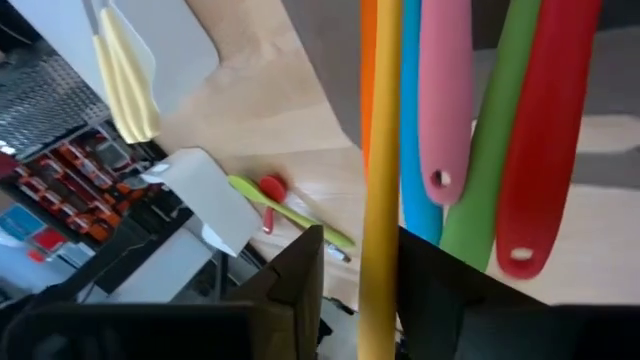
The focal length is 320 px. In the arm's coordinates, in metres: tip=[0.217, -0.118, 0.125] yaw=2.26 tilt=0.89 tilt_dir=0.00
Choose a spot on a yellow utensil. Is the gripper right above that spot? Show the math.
Yellow utensil: pixel (380, 180)
Spot straight below the gripper: (409, 165)
Offset right in the image ≈ 0.000 m
Offset up in the image ≈ 0.026 m (as if seen from straight overhead; perspective puts the point's pixel below the landing spot)
Image right, in the arm's axes = (cos(yaw), sin(yaw)) = (cos(2.26), sin(2.26)) = (-0.636, 0.772)
Image up, in the arm's axes = (-sin(yaw), cos(yaw)) = (-0.772, -0.636)
Move = offset right × image right + offset up × image up = 0.000 × (-0.636, 0.772) + 0.026 × (-0.772, -0.636) = (-0.020, -0.017) m
Goal = tip + move = (0.217, -0.118) + (-0.020, -0.017) = (0.197, -0.135) m
Length of the move = √((-0.020)² + (-0.017)²) = 0.026 m
Lined up (within 0.02 m)? 0.026 ≥ 0.02, so no
